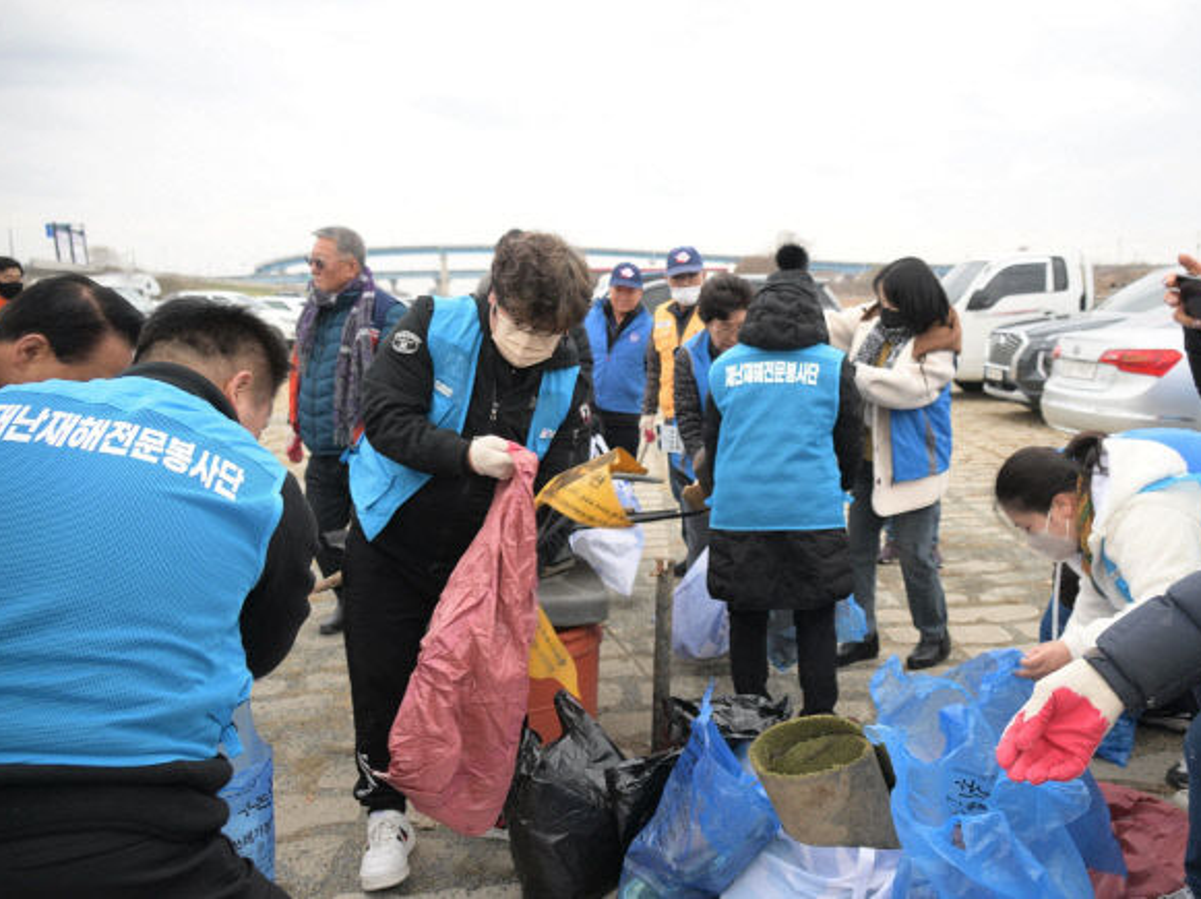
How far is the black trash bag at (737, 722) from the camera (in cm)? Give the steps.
Edge pixels: (668, 710), (791, 714)
Physical size ~ 38.6 cm
Apparent size = sqrt((791 - 668)**2 + (714 - 710)**2) = 123 px
Focal length ~ 900 px
Distance = focal length * physical size / apparent size = 900 * 38.6 / 123 = 282.4 cm
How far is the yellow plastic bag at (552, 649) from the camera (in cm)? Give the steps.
Edge pixels: (537, 607), (579, 700)
Physical size ~ 32.6 cm
Apparent size = sqrt((579 - 537)**2 + (700 - 607)**2) = 102 px
Distance = focal length * physical size / apparent size = 900 * 32.6 / 102 = 287.6 cm
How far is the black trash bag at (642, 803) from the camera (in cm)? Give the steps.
Edge pixels: (671, 747), (625, 853)
Physical size ~ 33.3 cm
Apparent size = sqrt((671 - 625)**2 + (853 - 747)**2) = 116 px
Distance = focal length * physical size / apparent size = 900 * 33.3 / 116 = 258.4 cm
